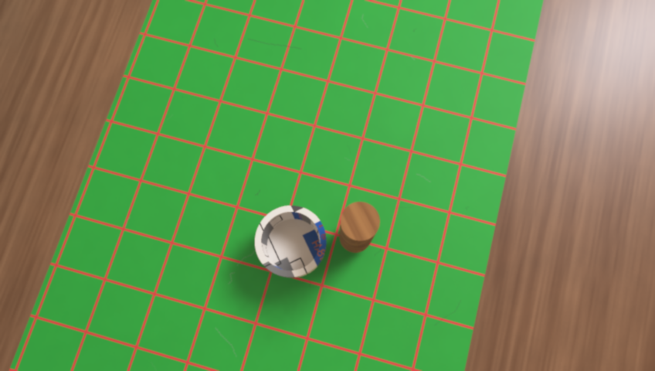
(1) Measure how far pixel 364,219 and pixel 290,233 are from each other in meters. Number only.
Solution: 0.081
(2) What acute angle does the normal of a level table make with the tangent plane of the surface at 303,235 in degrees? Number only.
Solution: 90
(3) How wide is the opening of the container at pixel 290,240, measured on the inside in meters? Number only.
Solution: 0.038
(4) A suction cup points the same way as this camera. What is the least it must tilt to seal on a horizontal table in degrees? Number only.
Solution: 13
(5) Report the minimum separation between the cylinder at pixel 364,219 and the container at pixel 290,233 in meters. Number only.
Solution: 0.009
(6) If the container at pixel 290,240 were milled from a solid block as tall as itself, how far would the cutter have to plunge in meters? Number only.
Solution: 0.025
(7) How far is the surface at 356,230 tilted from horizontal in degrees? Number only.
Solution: 0
